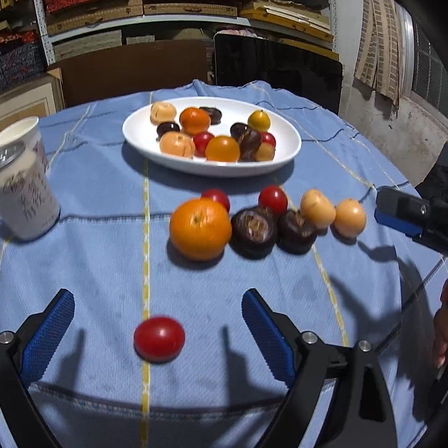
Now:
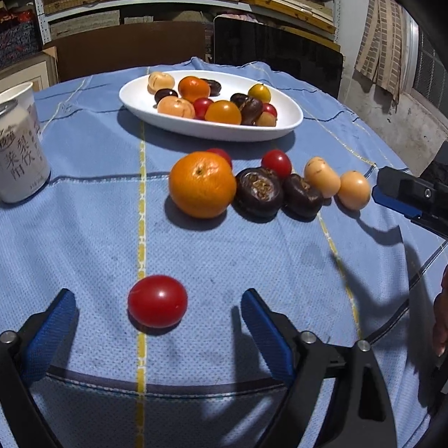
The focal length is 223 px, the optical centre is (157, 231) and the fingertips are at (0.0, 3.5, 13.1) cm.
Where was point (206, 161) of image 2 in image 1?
[203, 209]
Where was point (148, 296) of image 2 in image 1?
[151, 333]
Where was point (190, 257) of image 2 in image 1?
[189, 296]
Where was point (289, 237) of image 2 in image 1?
[283, 272]
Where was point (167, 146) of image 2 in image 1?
[169, 183]
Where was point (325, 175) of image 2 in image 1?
[319, 208]
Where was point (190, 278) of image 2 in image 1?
[189, 315]
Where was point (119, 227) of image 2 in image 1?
[125, 267]
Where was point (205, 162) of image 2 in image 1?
[201, 210]
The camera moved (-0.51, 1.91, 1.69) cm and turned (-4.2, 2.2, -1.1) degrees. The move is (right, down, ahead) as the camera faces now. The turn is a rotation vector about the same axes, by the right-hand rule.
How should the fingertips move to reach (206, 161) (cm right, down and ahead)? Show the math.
In image 1: (203, 209)
Lens distortion: too large to triangulate
Depth: about 13.7 cm
Right of the camera: about 3.2 cm
Down from the camera: about -4.6 cm
From the fingertips = (right, down, depth) - fingertips = (3.2, -4.6, 13.7) - (0.0, 3.5, 13.1) = (3.2, -8.1, 0.6) cm
If I closed now, would that point be between the fingertips? no
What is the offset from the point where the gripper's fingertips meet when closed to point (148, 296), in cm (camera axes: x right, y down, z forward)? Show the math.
In image 1: (151, 333)
Lens distortion: too large to triangulate
Depth: about 10.6 cm
Right of the camera = (x - centre x) * depth / focal length = (148 - 157) * 10.6 / 223 = -0.4 cm
Down from the camera = (y - centre y) * depth / focal length = (296 - 231) * 10.6 / 223 = 3.1 cm
From the fingertips = (right, down, depth) - fingertips = (-0.4, 3.1, 10.6) - (0.0, 3.5, 13.1) = (-0.4, -0.4, -2.5) cm
If I closed now, would that point be between the fingertips? yes
